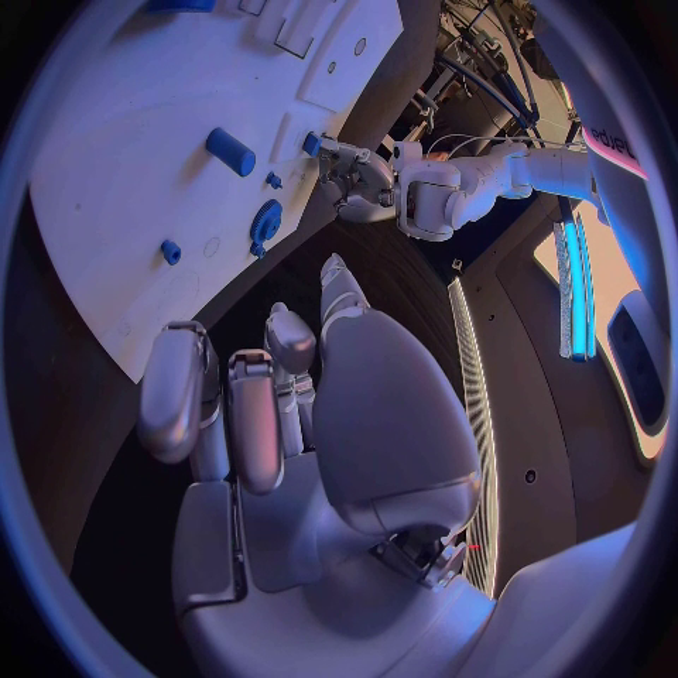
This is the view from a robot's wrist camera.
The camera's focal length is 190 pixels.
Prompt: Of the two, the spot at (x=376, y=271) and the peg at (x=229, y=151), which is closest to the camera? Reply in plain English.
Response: Looking at the spot at (x=376, y=271) and the peg at (x=229, y=151), what sits nearer the lens is the peg at (x=229, y=151).

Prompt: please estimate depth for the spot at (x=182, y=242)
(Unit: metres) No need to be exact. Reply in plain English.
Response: The spot at (x=182, y=242) has a depth from the camera of 0.13 m.

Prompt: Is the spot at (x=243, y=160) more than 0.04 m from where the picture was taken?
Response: yes

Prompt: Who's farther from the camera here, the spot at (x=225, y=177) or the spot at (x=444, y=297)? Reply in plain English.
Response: Ranking the spot at (x=225, y=177) and the spot at (x=444, y=297) by depth, the farther comes out as the spot at (x=444, y=297).

